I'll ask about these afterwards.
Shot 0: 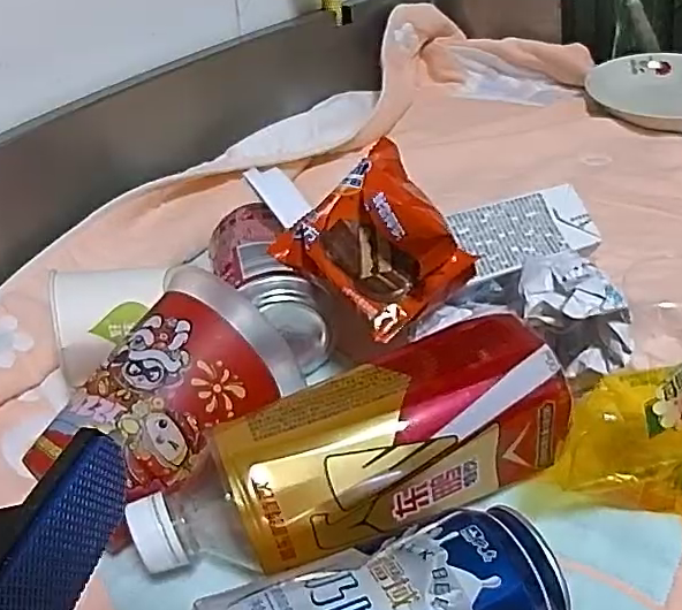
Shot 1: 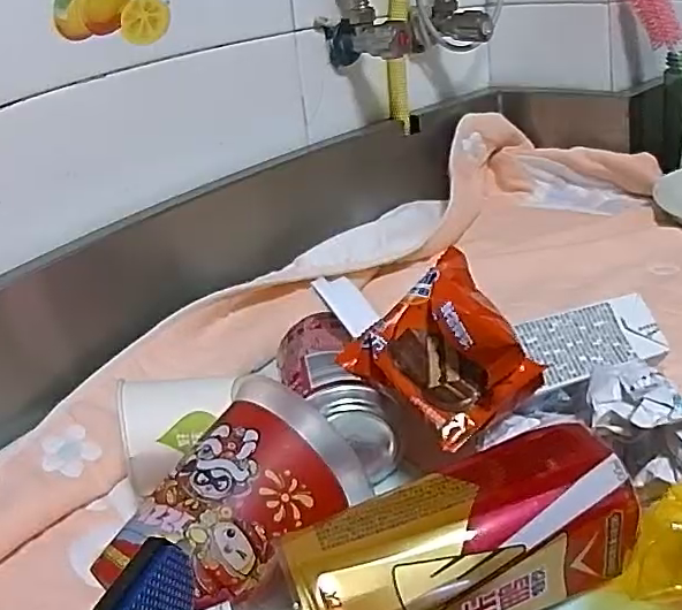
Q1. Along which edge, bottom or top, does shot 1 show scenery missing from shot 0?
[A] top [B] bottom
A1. [A]

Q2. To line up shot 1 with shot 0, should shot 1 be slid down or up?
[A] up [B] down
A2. [A]

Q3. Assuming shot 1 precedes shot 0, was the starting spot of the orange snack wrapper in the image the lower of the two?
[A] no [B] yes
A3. [B]

